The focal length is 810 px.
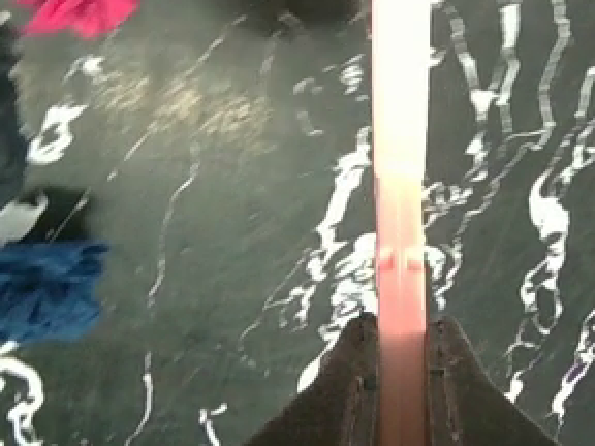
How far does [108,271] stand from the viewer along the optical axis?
30.5 centimetres

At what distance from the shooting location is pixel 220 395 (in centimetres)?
34.7

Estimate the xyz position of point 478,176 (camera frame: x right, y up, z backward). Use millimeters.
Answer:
(75, 19, -331)

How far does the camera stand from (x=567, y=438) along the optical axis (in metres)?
0.43

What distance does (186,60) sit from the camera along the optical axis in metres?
0.28

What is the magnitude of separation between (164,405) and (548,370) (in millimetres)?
190

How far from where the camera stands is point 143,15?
26.7 centimetres

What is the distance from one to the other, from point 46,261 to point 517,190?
0.619 feet

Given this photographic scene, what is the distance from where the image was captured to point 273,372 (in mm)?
349

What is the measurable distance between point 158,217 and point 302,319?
77 mm

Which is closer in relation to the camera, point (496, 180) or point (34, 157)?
point (34, 157)

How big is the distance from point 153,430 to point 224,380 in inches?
1.39

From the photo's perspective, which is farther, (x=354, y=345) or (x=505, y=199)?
(x=505, y=199)

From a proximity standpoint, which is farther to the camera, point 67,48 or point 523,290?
point 523,290

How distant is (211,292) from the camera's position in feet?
1.06

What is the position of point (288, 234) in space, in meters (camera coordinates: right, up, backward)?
(-0.003, -0.004, -0.319)

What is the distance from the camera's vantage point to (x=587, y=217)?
0.36m

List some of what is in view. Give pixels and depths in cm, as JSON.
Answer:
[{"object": "thin pink brush", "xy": [401, 32], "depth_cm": 13.1}]
